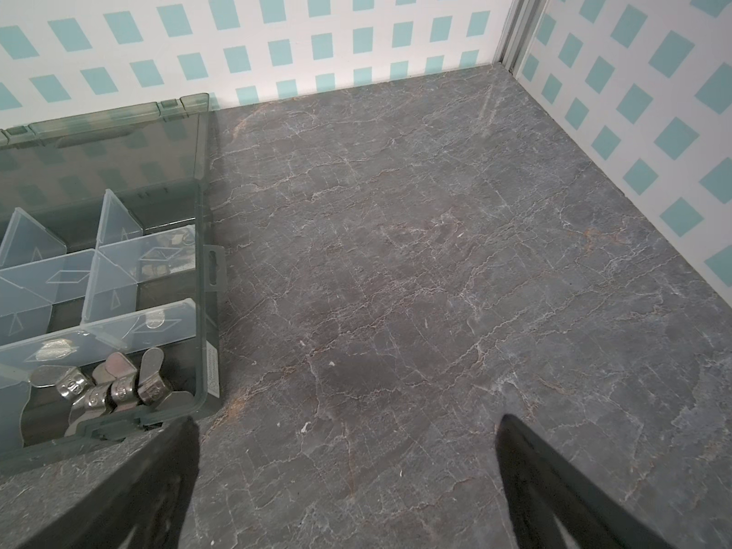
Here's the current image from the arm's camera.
the spot at [60, 397] or the spot at [410, 187] nearer to camera -> The spot at [60, 397]
Depth of the dark grey plastic organiser case at [207, 266] from the viewer? -> ~23.5 cm
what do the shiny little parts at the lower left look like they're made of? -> they look like they're made of silvery metal.
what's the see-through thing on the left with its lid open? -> a plastic organiser box with compartments
What is the distance between the dark grey plastic organiser case at [207, 266] and the spot at [60, 397], measured point to point? -> ~14.4 cm
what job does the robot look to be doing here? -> probably sorting or picking small parts
